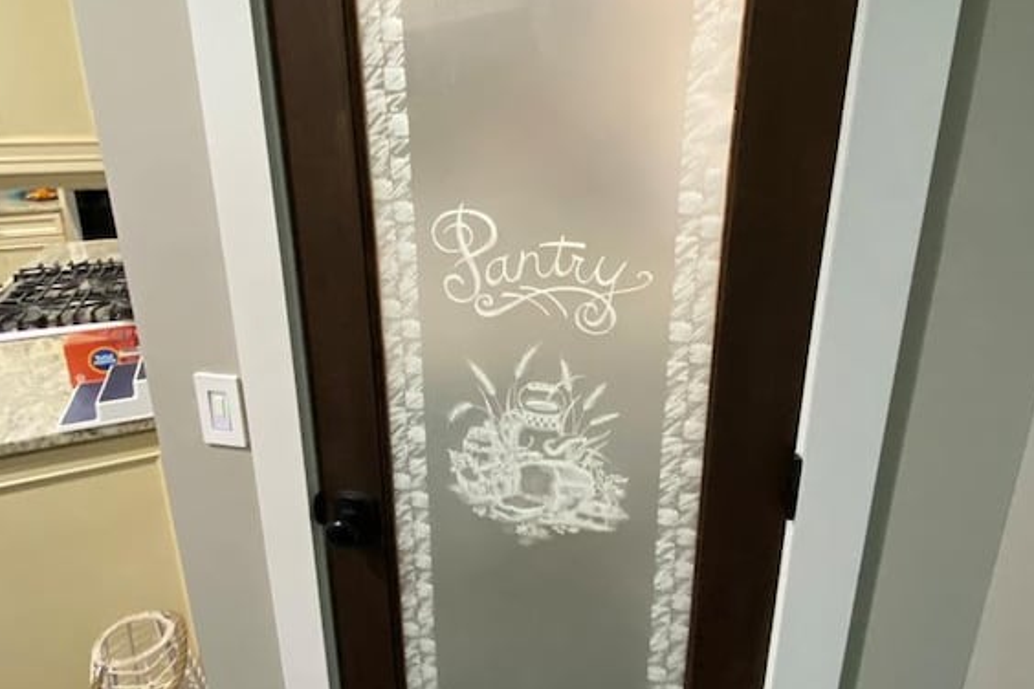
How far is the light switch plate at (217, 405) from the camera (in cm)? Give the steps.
Opposite edges: (215, 372), (225, 448)
Actual size ≈ 12.3 cm
Size in the image = √((225 - 215)² + (448 - 372)²) = 77 px
Focal length ≈ 660 px
Distance = focal length · actual size / size in the image = 660 · 12.3 / 77 = 105.4 cm
